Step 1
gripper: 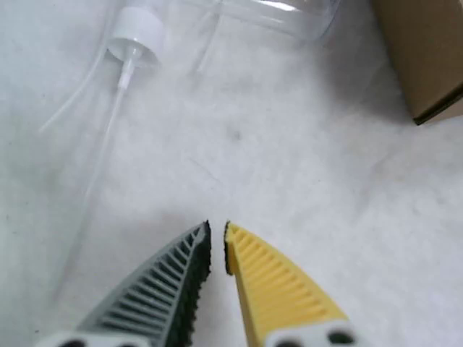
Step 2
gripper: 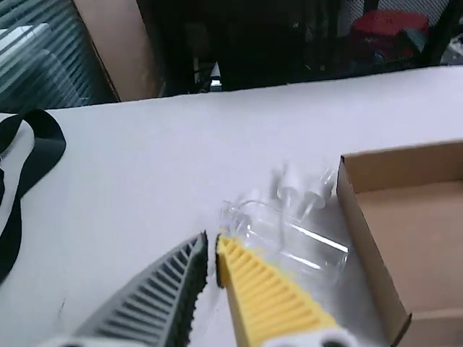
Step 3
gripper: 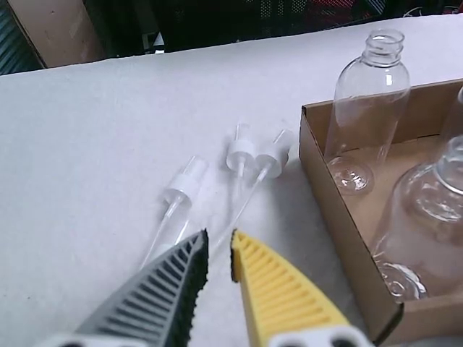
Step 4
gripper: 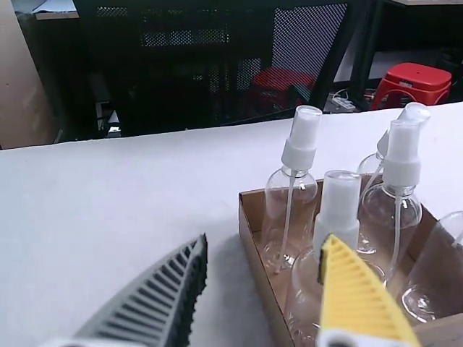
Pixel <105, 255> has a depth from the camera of 0.318 m.
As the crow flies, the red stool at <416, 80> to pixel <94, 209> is 1.721 m.
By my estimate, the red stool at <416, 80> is 1.624 m from the camera.
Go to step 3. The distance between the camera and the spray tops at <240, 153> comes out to 0.264 m.
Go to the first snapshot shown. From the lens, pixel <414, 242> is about 0.139 m away.
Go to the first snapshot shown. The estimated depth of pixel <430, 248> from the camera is 0.138 m.
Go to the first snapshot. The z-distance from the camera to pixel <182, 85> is 0.161 m.
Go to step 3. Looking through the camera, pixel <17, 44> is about 1.056 m away.
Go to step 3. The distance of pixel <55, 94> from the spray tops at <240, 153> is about 0.263 m.
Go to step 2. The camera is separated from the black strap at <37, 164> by 0.426 m.
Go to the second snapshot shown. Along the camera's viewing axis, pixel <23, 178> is 0.408 m out.
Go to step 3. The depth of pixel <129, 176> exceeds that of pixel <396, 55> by 0.105 m.
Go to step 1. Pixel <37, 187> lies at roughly 0.158 m from the camera.
